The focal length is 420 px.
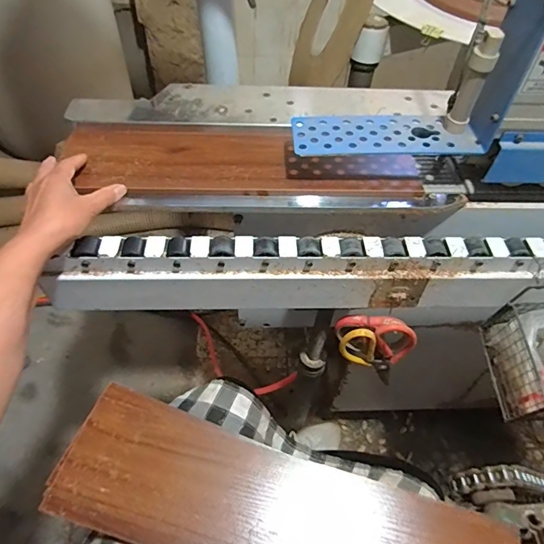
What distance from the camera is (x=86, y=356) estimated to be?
1.429 metres

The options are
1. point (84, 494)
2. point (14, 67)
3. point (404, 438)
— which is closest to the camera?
point (84, 494)

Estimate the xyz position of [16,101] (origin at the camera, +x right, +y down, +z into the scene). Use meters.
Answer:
(-1.032, -0.692, 1.697)

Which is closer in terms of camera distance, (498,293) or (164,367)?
(498,293)

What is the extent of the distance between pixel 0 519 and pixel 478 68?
142.0cm

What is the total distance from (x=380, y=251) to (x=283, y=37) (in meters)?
1.974

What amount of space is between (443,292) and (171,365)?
3.618 feet

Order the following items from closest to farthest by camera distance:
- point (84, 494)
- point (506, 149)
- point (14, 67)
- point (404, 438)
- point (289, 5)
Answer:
point (84, 494)
point (506, 149)
point (404, 438)
point (14, 67)
point (289, 5)

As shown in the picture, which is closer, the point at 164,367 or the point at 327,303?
the point at 327,303

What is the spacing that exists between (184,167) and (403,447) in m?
1.132

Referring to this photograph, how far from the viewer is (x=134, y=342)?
146.5 cm

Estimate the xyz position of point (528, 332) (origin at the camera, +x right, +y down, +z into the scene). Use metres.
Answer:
(0.320, 0.075, 0.519)

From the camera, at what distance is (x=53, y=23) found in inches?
59.00

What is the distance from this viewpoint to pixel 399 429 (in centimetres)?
130.0

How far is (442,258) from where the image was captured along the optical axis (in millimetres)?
480

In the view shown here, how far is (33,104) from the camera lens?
1.712 m

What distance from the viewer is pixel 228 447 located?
1.557 feet

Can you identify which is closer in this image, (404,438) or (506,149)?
(506,149)

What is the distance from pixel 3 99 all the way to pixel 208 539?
74.16 inches

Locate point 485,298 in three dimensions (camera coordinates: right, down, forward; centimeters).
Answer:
(27.7, 3.5, 53.9)

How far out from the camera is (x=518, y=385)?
20.75 inches

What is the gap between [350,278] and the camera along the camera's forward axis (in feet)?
1.629

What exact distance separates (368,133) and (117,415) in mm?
448
